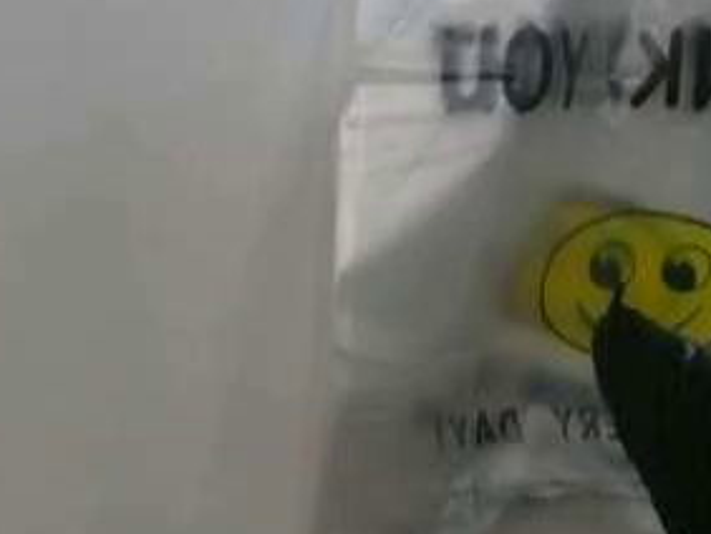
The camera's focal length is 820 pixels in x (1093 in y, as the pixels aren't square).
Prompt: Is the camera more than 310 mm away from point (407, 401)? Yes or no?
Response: yes

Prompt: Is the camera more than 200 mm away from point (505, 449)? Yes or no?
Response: yes

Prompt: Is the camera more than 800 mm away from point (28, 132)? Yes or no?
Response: no

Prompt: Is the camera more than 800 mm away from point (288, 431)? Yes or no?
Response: no

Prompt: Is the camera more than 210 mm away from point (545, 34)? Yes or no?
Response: yes

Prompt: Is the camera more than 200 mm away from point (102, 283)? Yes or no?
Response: yes

